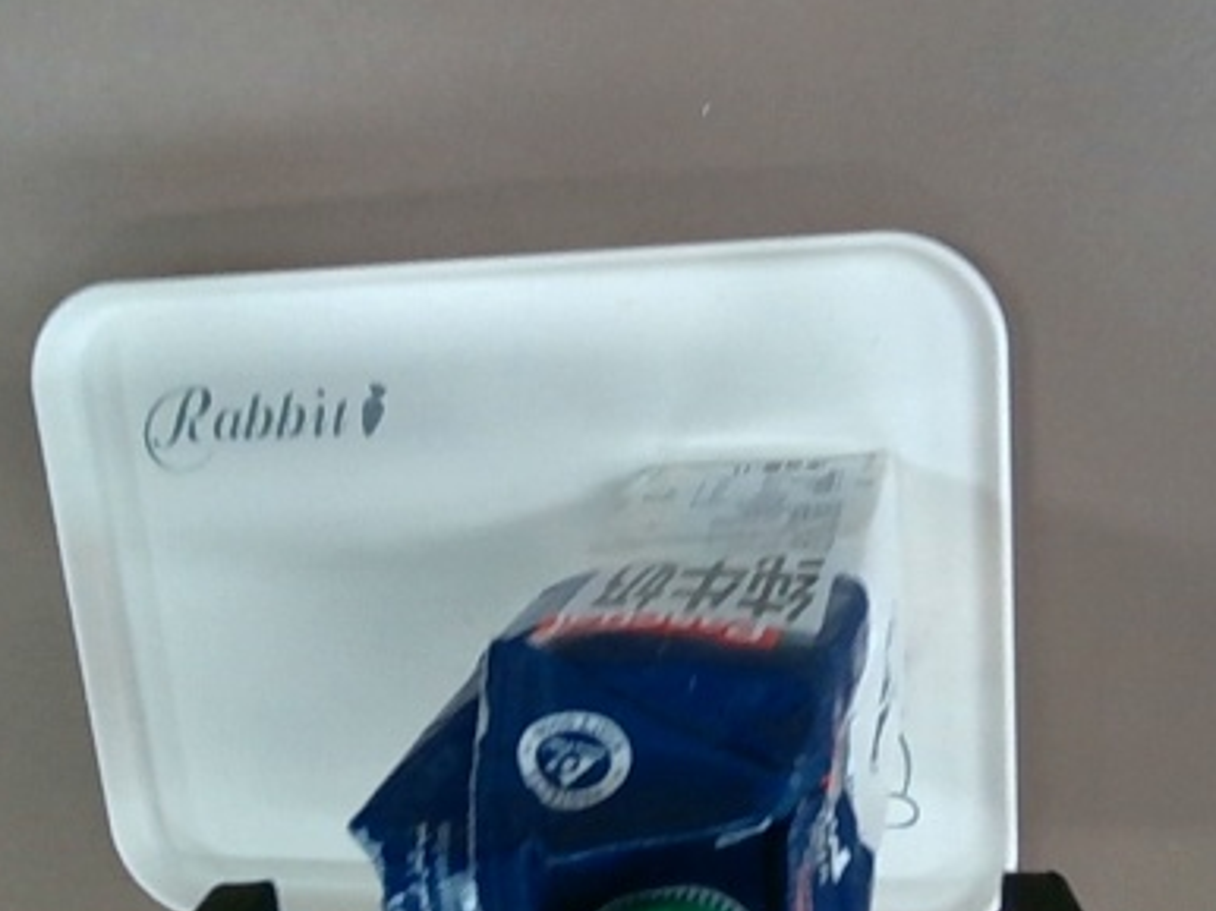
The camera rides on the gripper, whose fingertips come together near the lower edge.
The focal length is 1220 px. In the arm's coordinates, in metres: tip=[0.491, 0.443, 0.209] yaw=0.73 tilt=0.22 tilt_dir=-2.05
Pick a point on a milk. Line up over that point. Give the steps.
Milk: at (656, 890)
Where the gripper would land: (667, 844)
Error right in the picture ≈ -0.002 m
Error up in the picture ≈ -0.006 m
Picture right, in the arm's axes = (cos(yaw), sin(yaw)) = (cos(0.73), sin(0.73)) = (0.745, 0.667)
Picture up, in the arm's axes = (-sin(yaw), cos(yaw)) = (-0.667, 0.745)
Move = error right × picture right + error up × picture up = -0.002 × (0.745, 0.667) + (-0.006) × (-0.667, 0.745) = (0.003, -0.006) m
Goal = tip + move = (0.491, 0.443) + (0.003, -0.006) = (0.494, 0.437) m
Length of the move = √(0.003² + (-0.006)²) = 0.007 m
Already lined up (within 0.02 m)? 0.007 < 0.02, so yes
